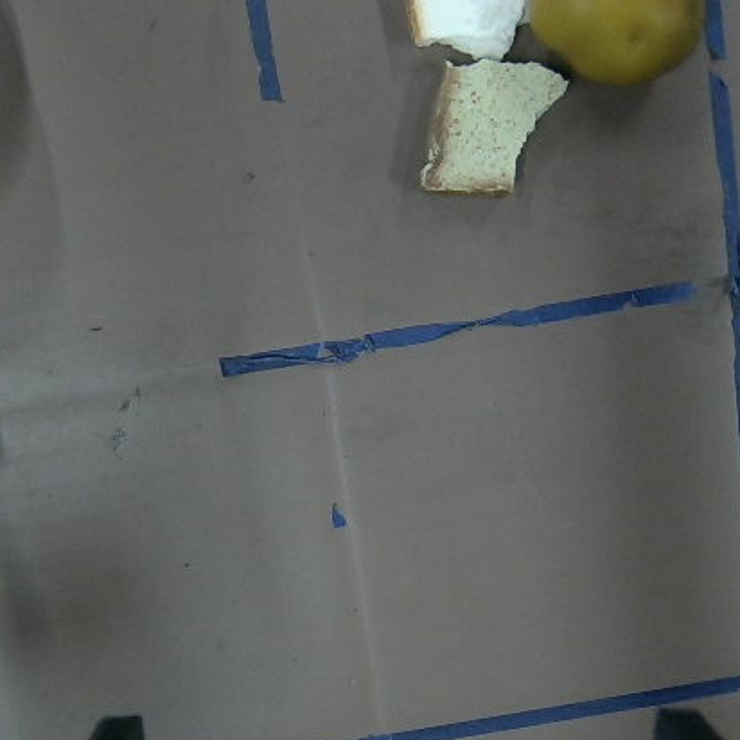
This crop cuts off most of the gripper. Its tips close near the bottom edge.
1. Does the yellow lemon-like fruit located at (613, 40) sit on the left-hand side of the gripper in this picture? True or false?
False
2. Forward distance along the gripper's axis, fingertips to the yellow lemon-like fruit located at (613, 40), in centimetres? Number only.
26.3
